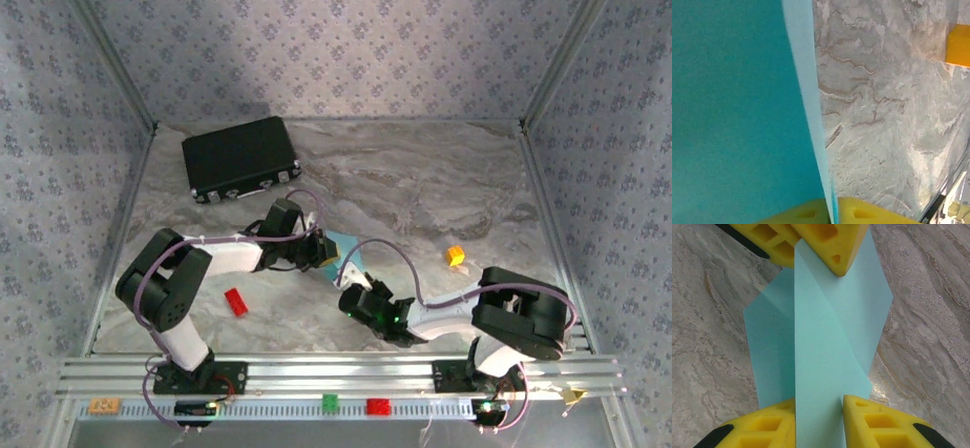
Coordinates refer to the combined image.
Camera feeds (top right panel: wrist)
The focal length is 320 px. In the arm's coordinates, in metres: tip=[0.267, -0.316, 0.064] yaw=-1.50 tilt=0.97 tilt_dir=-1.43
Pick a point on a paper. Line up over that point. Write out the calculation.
Paper: at (686, 86)
Where the gripper would land: (728, 163)
Gap right in the image ~ -0.011 m
Gap up in the image ~ 0.034 m
Image right, in the arm's axes = (cos(yaw), sin(yaw)) = (cos(-1.50), sin(-1.50)) = (0.071, -0.997)
Image up, in the arm's axes = (-sin(yaw), cos(yaw)) = (0.997, 0.071)
Move = gap right * image right + gap up * image up = -0.011 * (0.071, -0.997) + 0.034 * (0.997, 0.071) = (0.033, 0.013) m
New position = tip + move = (0.267, -0.316) + (0.033, 0.013) = (0.300, -0.303) m
Distance to move = sqrt(0.033**2 + 0.013**2) = 0.035 m
Lined up already (within 0.02 m)? 0.035 >= 0.02, so no
